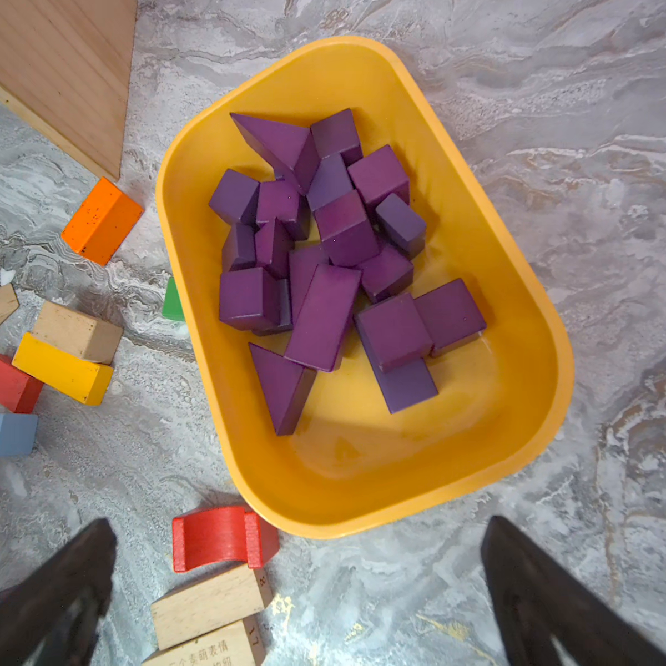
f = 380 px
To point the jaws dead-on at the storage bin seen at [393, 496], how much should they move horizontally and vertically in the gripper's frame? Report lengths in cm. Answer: Right: 4.6 cm, down: 5.4 cm.
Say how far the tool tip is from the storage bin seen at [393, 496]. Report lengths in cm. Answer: 9.2 cm.
